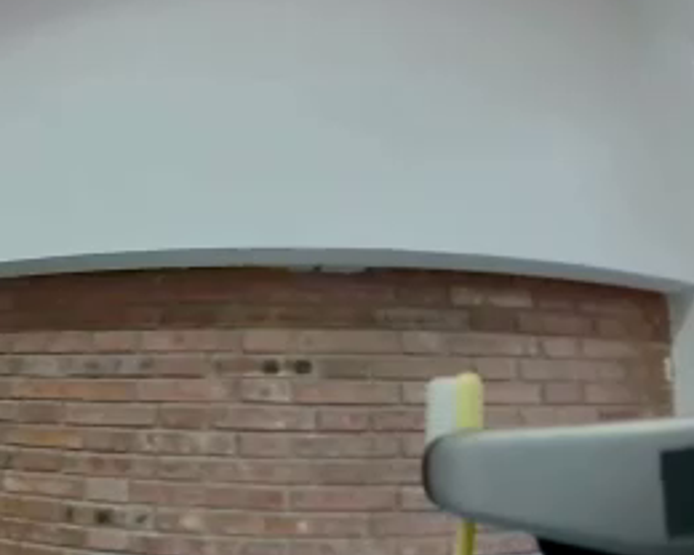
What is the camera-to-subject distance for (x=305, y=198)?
845 millimetres

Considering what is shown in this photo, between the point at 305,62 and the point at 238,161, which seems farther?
the point at 305,62

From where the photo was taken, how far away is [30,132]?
830 mm

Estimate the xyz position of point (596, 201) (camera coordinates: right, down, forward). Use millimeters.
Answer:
(604, -204, 965)

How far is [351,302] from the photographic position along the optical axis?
36.29 inches

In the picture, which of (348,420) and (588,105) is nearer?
(348,420)

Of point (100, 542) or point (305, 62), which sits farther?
point (305, 62)

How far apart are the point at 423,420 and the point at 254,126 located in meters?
0.747

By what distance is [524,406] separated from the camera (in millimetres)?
902

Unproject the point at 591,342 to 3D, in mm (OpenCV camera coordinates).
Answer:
(631, 139, 991)

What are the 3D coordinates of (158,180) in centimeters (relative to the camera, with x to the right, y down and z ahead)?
(-39.2, -22.5, 81.8)

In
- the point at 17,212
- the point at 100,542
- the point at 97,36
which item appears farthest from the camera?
the point at 97,36

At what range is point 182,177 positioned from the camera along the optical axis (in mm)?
827

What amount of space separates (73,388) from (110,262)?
306 millimetres

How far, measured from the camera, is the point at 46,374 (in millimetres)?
750

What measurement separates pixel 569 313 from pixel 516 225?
11.67 inches

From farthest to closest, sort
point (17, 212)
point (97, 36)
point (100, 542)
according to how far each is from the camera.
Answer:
point (97, 36), point (17, 212), point (100, 542)

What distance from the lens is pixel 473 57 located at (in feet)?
3.467

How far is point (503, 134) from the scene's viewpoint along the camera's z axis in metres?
0.979

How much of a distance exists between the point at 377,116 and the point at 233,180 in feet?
1.181

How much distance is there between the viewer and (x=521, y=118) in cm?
100.7

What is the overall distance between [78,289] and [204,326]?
336 millimetres

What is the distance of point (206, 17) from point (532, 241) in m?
0.989
